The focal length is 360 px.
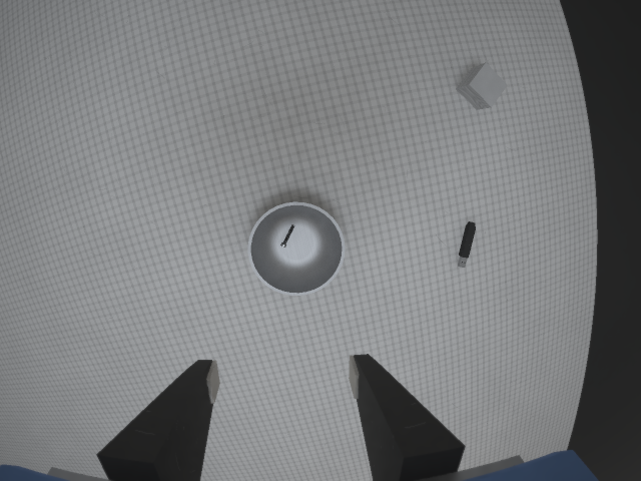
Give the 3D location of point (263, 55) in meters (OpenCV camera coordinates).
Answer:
(-0.056, -0.189, 0.336)

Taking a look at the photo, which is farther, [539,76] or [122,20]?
[539,76]

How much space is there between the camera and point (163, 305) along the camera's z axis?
39.2cm

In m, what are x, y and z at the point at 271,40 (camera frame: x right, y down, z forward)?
(-0.048, -0.205, 0.333)

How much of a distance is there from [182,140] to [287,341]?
0.25 m

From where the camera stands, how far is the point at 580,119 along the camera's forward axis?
0.38 metres

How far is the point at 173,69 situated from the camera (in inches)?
13.02

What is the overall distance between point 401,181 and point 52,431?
65.7cm

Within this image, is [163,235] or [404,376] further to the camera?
[404,376]

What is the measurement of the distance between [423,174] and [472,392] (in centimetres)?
31.4

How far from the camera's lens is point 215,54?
33.1 centimetres

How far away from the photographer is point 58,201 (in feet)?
1.16

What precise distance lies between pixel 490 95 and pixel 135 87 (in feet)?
1.22

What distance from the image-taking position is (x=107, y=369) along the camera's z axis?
409 mm

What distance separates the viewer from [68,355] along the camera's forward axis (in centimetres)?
40.1

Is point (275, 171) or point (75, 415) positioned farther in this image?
point (75, 415)

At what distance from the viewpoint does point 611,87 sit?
1100 mm
